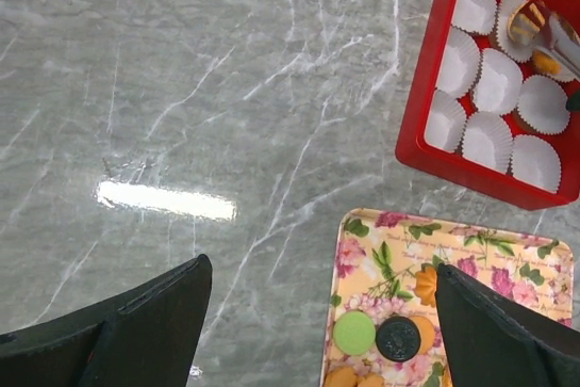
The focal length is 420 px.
Prompt: Which way — right or left — should the gripper move to line up with the floral rectangular tray located at 388,251?
Response: right

Prompt: Moving 7 centimeters along the pointing direction, do the gripper's fingertips overshoot the black disc located at 398,338? Write 1 for yes and 0 for no.
Response: 0

Prompt: Which way do you shift the gripper sideways to widen the gap between it and the black disc located at 398,338?
Response: left

Prompt: Answer right or left: which side of the round green disc located at 353,329 is the gripper on in the image?
Response: left

